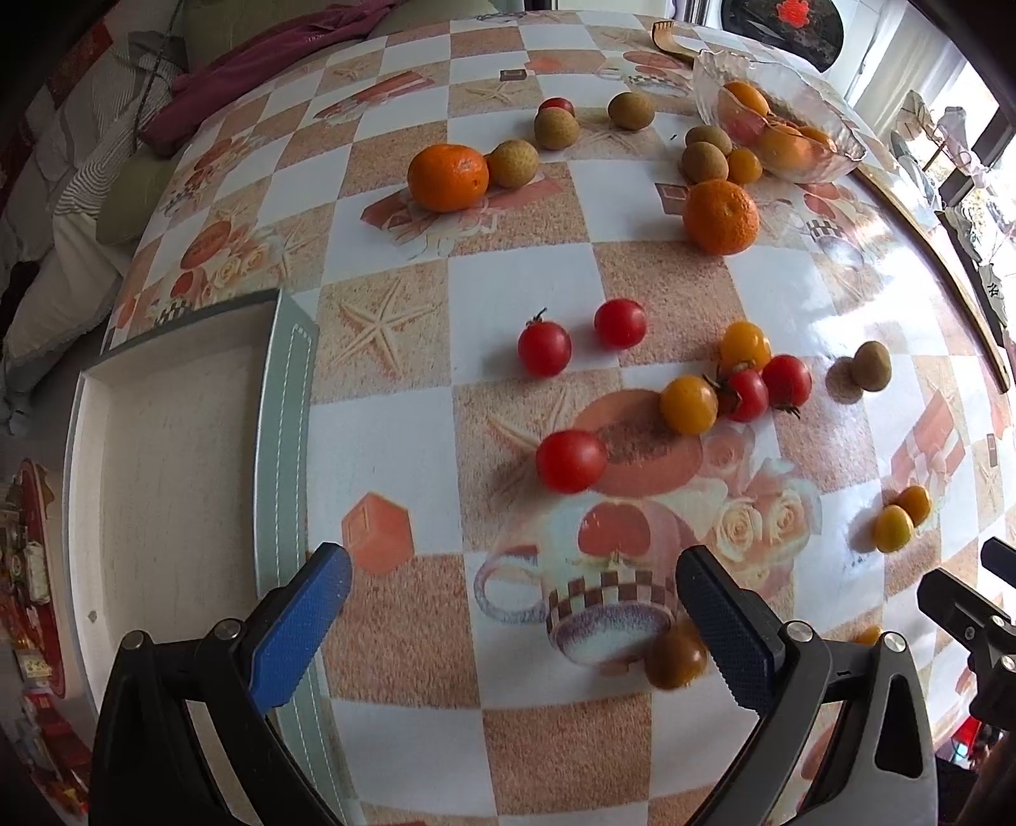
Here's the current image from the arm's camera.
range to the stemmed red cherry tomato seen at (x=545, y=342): 13 cm
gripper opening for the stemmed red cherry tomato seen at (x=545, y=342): 2 cm
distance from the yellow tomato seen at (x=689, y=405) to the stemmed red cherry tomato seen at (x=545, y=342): 5 cm
